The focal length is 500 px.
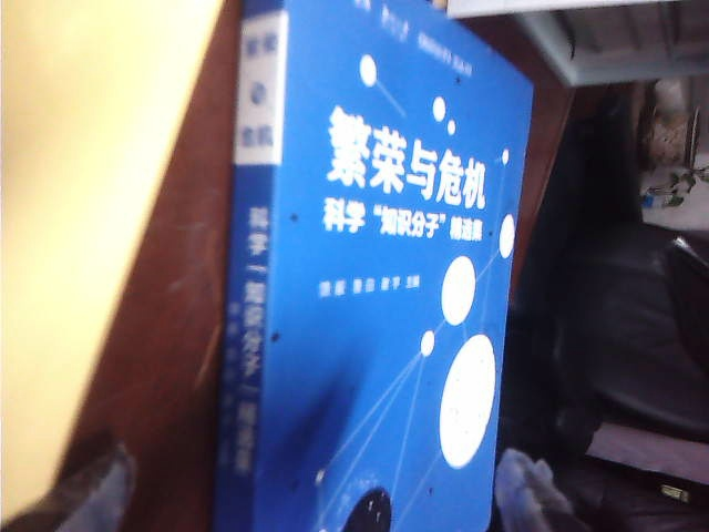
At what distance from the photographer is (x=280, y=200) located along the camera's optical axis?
11.7 centimetres

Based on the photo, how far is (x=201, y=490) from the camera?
127mm

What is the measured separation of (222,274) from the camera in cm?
12.8

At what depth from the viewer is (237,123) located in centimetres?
12.0

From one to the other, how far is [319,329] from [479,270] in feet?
0.34

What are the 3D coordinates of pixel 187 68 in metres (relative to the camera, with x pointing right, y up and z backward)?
(-0.036, 0.041, -0.104)

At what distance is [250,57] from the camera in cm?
11.7

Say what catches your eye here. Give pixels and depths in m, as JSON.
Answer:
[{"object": "blue book", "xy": [377, 288], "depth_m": 0.152}]

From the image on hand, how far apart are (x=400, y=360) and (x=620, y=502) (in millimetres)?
1353

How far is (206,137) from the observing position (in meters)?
0.12

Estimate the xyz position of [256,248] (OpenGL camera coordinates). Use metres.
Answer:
(-0.025, 0.004, -0.118)

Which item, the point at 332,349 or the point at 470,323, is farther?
the point at 470,323

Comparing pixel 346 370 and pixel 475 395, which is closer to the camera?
pixel 346 370

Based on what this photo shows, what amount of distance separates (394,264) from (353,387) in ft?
0.13

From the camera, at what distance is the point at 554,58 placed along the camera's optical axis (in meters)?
0.32

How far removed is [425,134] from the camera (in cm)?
16.7

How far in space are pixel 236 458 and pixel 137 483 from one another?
2.2cm
